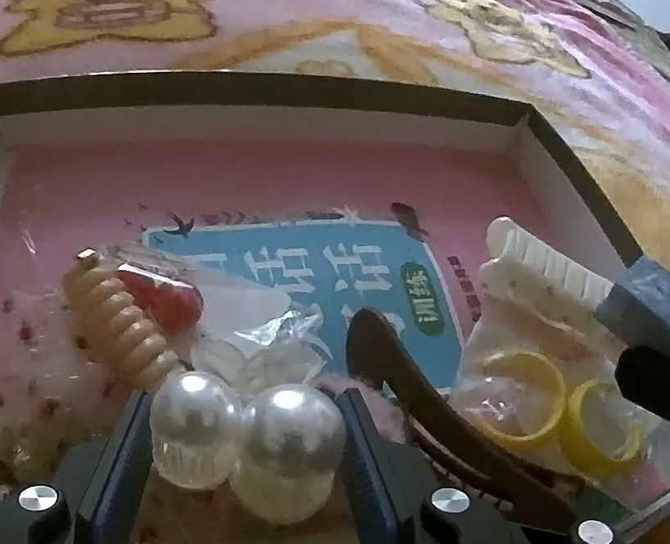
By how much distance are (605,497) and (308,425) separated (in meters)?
0.120

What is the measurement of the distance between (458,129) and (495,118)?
0.027 meters

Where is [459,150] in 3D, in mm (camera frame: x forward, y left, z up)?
(278, -73, 68)

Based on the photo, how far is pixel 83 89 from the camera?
0.665 feet

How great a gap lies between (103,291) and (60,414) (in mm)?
40

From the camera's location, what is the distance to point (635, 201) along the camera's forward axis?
321 mm

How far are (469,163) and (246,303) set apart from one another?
0.170 meters

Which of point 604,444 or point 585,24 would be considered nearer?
point 604,444

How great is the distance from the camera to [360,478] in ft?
0.307

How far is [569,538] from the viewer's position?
0.236 feet

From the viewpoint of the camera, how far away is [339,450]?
0.103 m

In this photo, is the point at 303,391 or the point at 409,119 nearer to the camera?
the point at 303,391

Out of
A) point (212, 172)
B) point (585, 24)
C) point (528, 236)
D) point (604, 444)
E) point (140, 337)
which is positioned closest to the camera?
point (140, 337)

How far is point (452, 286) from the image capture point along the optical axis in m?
0.213

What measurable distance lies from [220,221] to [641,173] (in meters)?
0.341

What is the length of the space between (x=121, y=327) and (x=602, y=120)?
426mm

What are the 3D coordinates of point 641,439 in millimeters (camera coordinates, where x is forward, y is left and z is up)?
(158, -119, -60)

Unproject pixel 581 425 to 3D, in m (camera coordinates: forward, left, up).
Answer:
(0.153, -0.086, -0.051)

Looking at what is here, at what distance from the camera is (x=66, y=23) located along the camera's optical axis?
0.297 metres

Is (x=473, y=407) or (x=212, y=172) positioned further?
(x=212, y=172)

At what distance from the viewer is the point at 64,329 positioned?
12.2 centimetres

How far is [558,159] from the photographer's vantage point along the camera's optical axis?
0.263m

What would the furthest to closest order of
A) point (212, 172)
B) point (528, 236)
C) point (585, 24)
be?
point (585, 24), point (212, 172), point (528, 236)
